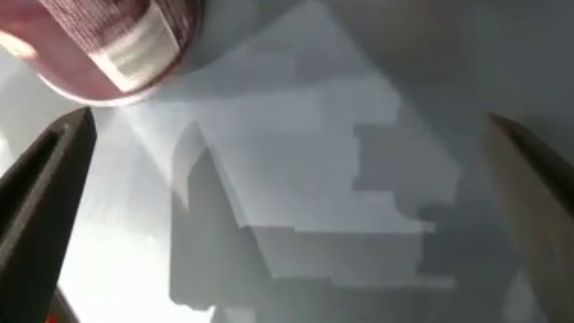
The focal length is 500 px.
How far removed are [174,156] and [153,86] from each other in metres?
0.030

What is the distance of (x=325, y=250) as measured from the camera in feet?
0.585

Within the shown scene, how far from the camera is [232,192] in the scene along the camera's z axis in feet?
0.594

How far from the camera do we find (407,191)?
0.602 feet

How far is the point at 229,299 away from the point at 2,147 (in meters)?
0.106

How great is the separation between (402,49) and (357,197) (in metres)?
0.061

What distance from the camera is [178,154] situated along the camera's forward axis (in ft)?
0.604

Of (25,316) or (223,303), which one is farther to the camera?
(223,303)

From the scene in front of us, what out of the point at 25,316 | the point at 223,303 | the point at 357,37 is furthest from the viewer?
the point at 357,37

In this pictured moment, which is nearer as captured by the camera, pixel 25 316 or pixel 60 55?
pixel 25 316

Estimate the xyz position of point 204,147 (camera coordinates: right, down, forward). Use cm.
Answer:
(-3.1, -0.6, 18.5)

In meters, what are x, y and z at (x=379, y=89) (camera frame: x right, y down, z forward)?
(0.035, -0.028, 0.191)

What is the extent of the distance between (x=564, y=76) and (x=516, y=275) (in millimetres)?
77

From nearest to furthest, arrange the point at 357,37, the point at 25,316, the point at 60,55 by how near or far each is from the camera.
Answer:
the point at 25,316 < the point at 60,55 < the point at 357,37

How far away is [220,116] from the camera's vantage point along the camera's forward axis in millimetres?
187

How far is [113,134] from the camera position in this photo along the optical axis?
186mm

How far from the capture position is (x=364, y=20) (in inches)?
7.71

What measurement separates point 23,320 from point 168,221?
0.321 ft

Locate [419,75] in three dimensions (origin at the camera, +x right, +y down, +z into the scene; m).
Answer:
(0.050, -0.033, 0.192)

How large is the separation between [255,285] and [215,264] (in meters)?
0.016

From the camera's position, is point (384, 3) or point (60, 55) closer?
point (60, 55)

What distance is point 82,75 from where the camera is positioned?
16.3cm

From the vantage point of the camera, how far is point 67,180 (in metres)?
0.102
